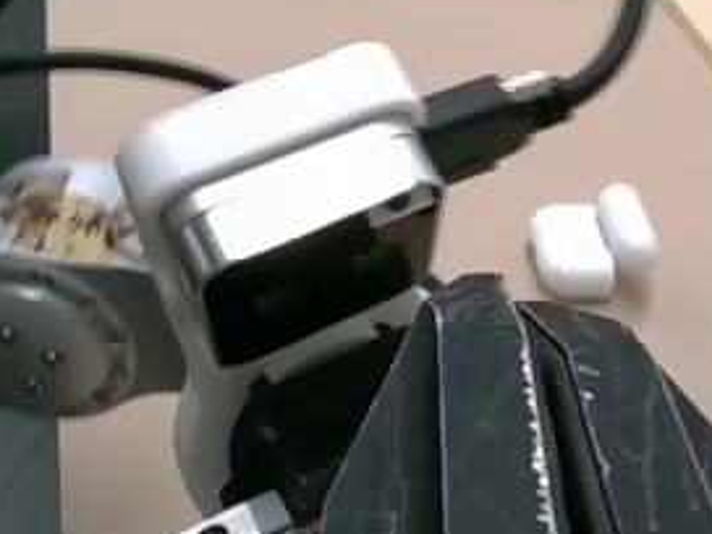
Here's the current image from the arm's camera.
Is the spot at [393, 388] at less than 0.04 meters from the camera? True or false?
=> False.
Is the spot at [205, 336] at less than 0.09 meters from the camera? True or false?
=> False.
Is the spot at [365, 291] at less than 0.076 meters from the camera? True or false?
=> False.
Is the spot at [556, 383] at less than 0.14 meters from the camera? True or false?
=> True.
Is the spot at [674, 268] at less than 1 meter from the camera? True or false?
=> True.
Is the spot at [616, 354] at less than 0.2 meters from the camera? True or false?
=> True.
